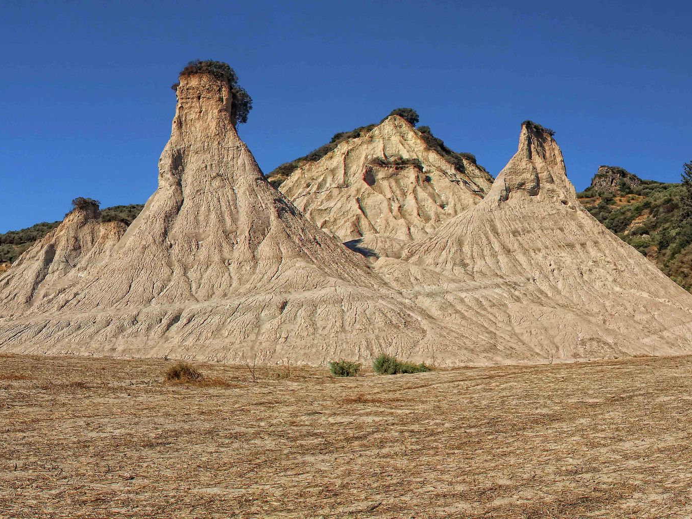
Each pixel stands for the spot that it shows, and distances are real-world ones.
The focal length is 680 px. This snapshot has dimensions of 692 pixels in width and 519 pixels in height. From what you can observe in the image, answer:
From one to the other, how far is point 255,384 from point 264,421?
5.89 meters

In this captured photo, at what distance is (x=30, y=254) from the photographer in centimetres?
4373

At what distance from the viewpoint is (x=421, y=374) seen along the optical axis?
62.2 feet

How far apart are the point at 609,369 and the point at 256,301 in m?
18.5

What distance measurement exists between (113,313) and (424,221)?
28.2m

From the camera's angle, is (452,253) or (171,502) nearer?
(171,502)

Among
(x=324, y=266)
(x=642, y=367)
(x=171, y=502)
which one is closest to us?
(x=171, y=502)

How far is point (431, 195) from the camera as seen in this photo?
57.0 m

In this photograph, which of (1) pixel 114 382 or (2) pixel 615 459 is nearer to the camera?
(2) pixel 615 459

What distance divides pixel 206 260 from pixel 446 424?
2697cm

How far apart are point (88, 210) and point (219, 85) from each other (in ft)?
42.5

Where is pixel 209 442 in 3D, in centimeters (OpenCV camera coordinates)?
(-204, 273, 1017)

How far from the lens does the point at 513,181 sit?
4346cm

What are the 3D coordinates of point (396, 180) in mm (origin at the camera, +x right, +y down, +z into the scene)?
(4405, -6852, 59186)

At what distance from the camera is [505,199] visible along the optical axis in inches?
1703

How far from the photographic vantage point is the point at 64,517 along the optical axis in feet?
22.0

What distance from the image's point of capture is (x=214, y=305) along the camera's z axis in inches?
1270

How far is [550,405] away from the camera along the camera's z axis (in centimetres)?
1217

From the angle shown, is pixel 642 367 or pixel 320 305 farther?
pixel 320 305

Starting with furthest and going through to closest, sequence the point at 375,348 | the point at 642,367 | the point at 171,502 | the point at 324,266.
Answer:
1. the point at 324,266
2. the point at 375,348
3. the point at 642,367
4. the point at 171,502

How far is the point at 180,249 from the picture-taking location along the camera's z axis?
36.7 meters

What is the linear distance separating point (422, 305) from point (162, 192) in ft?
54.7

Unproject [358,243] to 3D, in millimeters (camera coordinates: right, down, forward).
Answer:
(838, -1136, 46937)
